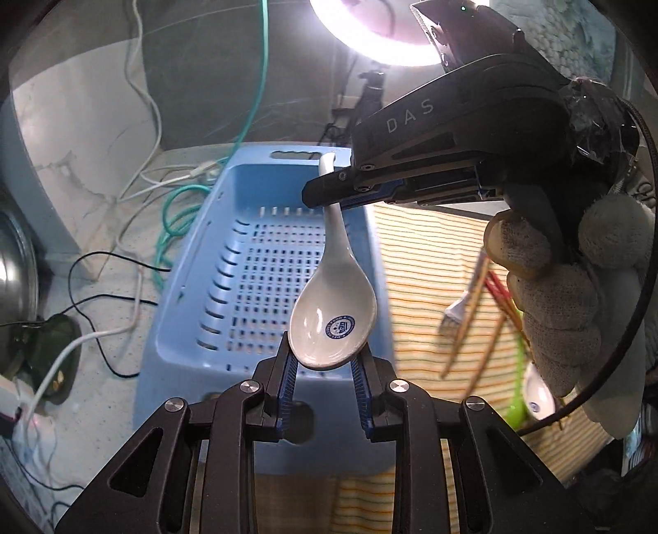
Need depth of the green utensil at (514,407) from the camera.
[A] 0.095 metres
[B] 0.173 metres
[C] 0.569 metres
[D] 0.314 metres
B
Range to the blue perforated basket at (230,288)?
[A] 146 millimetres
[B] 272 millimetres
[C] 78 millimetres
B
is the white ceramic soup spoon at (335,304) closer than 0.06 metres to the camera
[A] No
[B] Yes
A
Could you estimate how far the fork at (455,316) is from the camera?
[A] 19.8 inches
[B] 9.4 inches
B
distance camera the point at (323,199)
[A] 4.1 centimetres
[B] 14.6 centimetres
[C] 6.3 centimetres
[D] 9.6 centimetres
B
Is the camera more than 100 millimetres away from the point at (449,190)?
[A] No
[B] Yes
B
